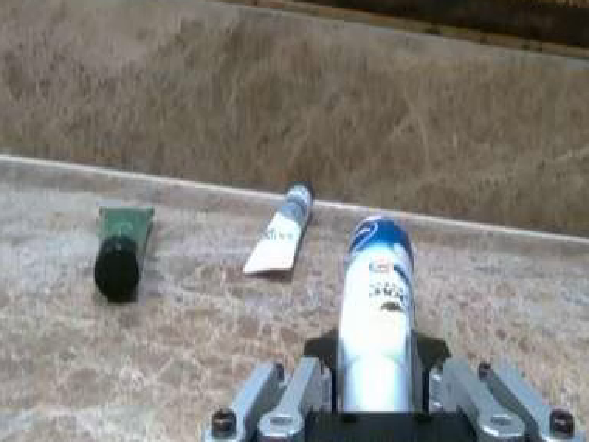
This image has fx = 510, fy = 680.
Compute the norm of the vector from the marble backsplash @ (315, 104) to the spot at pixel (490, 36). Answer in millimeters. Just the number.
158
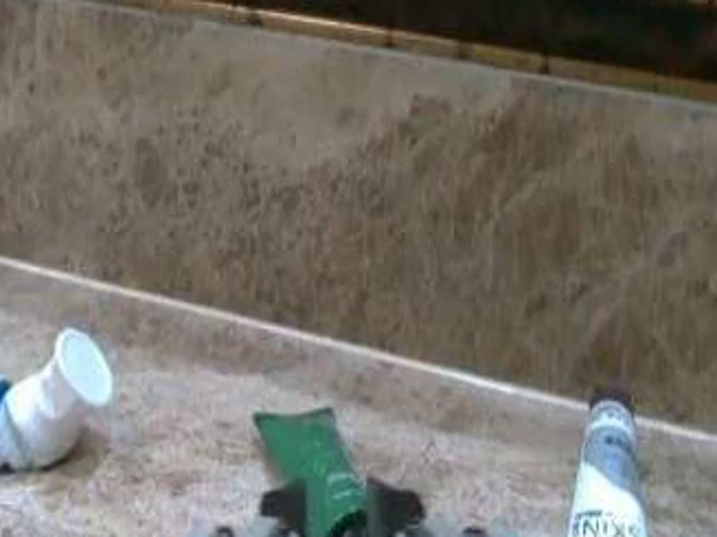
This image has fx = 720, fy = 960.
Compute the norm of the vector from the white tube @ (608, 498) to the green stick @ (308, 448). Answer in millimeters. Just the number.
121
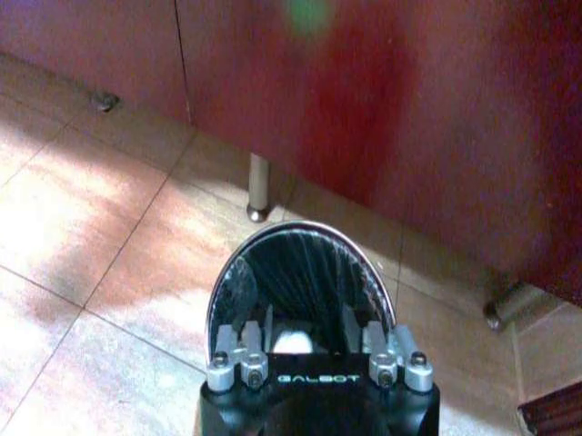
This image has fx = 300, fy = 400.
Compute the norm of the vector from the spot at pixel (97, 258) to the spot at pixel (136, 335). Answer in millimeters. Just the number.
172
